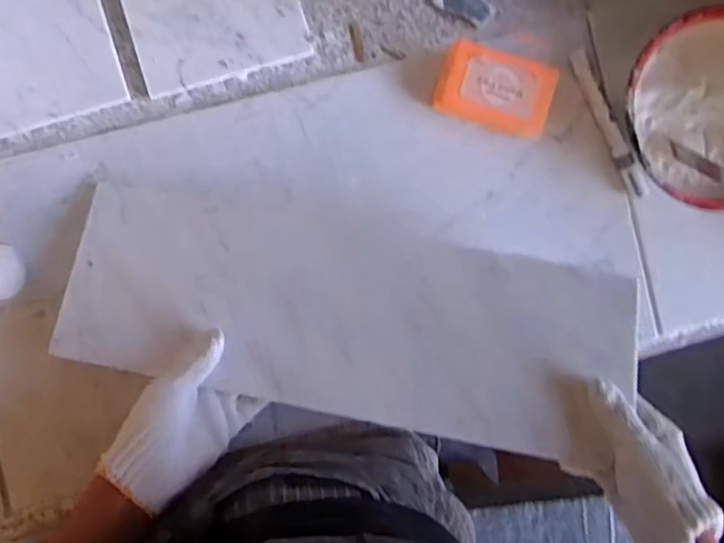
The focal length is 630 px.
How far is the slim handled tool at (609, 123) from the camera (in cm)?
57.1
